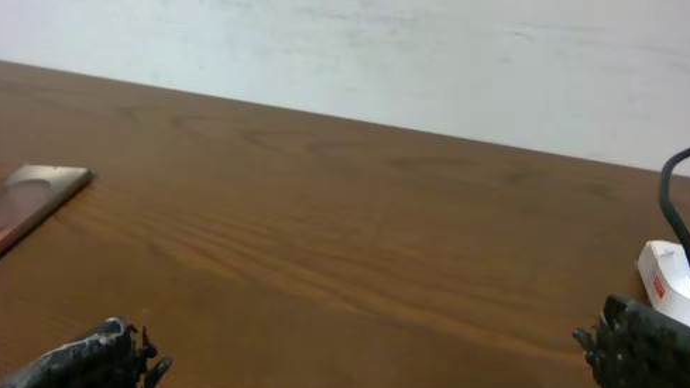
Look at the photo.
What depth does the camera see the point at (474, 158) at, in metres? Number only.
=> 0.530
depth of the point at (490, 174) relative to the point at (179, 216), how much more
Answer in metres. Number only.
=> 0.082
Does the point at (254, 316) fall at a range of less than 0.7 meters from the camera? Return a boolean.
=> true
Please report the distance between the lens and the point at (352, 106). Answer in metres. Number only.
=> 0.609
